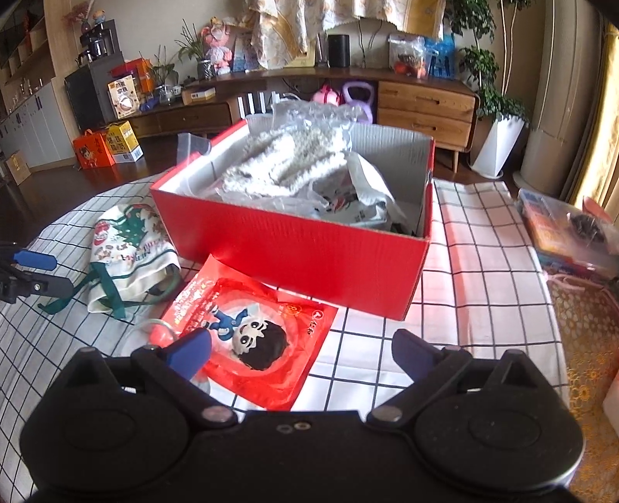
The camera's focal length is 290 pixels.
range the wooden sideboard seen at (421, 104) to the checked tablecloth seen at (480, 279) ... 49.6 in
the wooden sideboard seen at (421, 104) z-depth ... 46.3 in
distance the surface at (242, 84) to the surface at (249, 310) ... 65.5 in
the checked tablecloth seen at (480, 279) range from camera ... 10.8 in
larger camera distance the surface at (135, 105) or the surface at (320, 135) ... the surface at (135, 105)
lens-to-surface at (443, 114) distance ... 46.1 in
